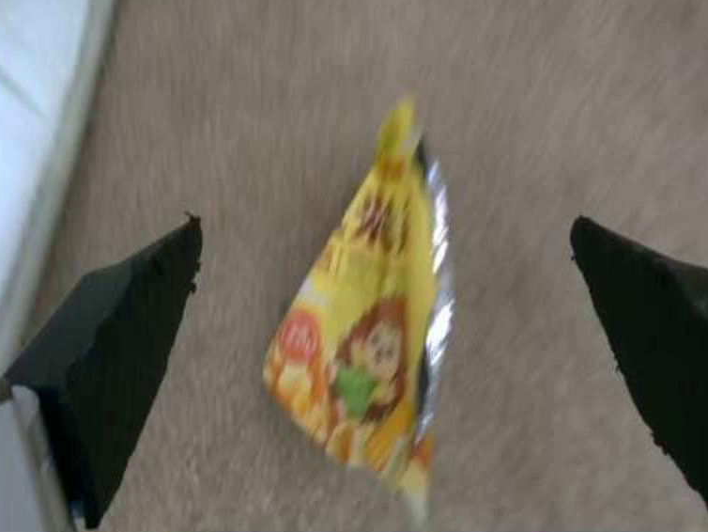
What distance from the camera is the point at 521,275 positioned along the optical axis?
18.5cm

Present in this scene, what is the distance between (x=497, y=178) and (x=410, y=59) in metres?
0.05

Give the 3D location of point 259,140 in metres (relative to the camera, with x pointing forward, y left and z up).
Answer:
(0.174, 0.036, 0.036)

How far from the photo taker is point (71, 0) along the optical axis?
166 millimetres

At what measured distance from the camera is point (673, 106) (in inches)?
7.56

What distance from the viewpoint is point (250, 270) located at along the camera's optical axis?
0.568 ft

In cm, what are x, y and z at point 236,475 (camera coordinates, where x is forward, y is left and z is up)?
(17.3, 4.4, -5.8)

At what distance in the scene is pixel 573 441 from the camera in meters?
0.19

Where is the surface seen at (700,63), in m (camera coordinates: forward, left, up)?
(0.193, -0.150, 0.066)

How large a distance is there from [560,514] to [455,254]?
0.09m

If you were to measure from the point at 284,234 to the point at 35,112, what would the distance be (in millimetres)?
96

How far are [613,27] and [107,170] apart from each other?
0.21 metres

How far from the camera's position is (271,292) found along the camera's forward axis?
174mm

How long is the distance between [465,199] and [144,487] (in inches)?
5.75

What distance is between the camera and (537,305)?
0.608 feet

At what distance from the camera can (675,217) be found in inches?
7.56

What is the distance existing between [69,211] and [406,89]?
0.432ft

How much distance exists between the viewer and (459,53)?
0.18 m
